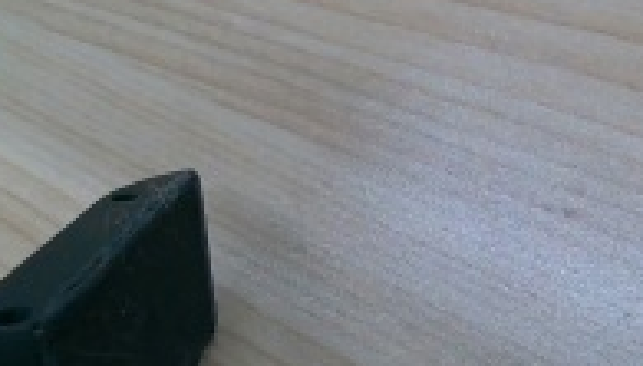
(1) From the camera, how far is the spot at pixel <446, 222>?
(A) 20.9 centimeters (B) 10.5 centimeters (C) 5.3 centimeters
Solution: B
(2) From the camera, how far is the spot at pixel <450, 67>?
(A) 11.8 centimeters (B) 3.6 centimeters (C) 6.5 centimeters
Solution: A
(3) From the camera, how far is the spot at pixel <199, 305>?
(A) 8.9 centimeters (B) 4.2 centimeters
Solution: A
(4) From the camera, how far is the spot at pixel <384, 166>?
(A) 5.8 centimeters (B) 11.1 centimeters
Solution: B
(5) From the camera, how far is the spot at pixel <123, 80>?
(A) 7.3 centimeters (B) 12.6 centimeters
Solution: B
